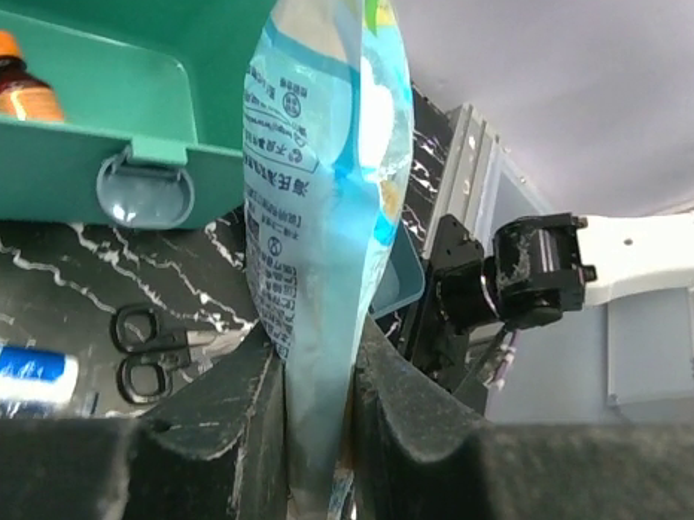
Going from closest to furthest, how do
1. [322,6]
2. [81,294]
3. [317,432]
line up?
[322,6] < [317,432] < [81,294]

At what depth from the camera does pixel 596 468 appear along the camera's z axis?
0.03 m

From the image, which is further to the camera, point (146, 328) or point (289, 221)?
point (146, 328)

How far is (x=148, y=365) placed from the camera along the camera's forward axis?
1.181 feet

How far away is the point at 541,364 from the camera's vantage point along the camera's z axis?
2.247 feet

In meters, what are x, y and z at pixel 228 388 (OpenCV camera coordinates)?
(-0.018, 0.020, 0.089)

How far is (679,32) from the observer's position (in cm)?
61.3

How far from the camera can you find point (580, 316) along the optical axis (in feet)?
2.60

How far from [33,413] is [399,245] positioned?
0.34m

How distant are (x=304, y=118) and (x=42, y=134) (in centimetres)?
19.1

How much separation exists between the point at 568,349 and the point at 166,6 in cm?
60.5

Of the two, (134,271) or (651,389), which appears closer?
(134,271)

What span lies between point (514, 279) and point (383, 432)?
1.442 ft

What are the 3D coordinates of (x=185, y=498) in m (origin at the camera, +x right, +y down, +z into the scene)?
(-0.013, 0.019, 0.047)

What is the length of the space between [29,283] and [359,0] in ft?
1.01

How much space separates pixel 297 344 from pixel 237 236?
0.35 m

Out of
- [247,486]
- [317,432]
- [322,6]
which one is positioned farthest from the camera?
[317,432]

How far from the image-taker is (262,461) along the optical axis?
7.2 cm

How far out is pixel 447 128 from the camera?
704 millimetres

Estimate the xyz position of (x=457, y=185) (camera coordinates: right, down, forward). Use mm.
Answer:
(128, -87, 681)

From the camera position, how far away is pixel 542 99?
0.71 m

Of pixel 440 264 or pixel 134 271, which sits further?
pixel 440 264

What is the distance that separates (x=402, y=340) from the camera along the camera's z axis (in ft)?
1.74
